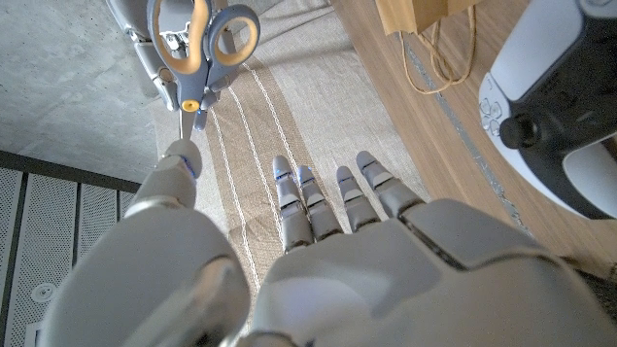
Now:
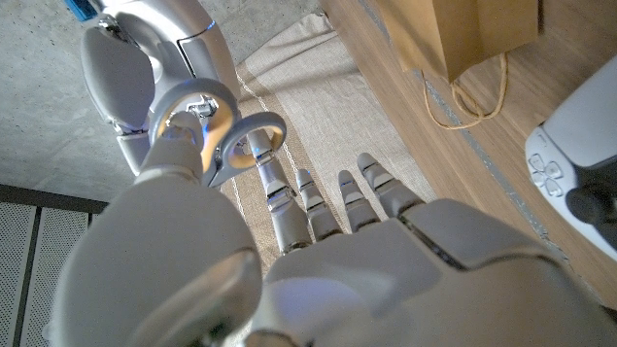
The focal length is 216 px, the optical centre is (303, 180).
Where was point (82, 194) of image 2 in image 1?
[70, 163]
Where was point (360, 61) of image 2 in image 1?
[354, 37]
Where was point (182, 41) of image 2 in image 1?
out of view
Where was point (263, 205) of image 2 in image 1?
[255, 177]
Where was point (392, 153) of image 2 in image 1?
[380, 130]
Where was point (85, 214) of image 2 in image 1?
[74, 183]
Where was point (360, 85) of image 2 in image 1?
[354, 62]
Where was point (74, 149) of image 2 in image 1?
[61, 114]
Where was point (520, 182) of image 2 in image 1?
[484, 144]
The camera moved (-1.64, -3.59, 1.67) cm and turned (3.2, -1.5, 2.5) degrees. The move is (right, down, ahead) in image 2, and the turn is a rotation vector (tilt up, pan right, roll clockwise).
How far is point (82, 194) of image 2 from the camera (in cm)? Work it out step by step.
In image 1: (70, 163)
Lens distortion: small
With the camera's turn undone = (70, 163) rotated by (-3.2, 1.5, -2.5) degrees = (82, 185)
Parallax in y = 185 - 194 = -9 px, too small to triangulate
Depth by eye ≈ 118.5 cm
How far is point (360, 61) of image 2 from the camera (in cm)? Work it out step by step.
In image 1: (354, 37)
Lens distortion: small, but non-square pixels can throw off triangulation
Depth by eye ≈ 62.6 cm
